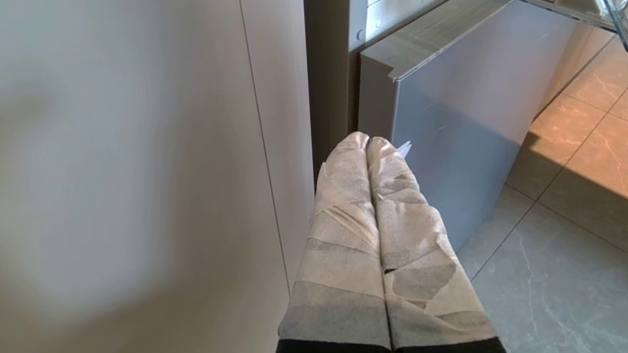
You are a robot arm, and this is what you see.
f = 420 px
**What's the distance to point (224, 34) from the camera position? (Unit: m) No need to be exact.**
around 0.32 metres

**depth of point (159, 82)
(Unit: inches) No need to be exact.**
around 12 inches

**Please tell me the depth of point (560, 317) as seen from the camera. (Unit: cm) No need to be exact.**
around 105 centimetres

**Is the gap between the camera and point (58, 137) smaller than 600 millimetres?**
yes

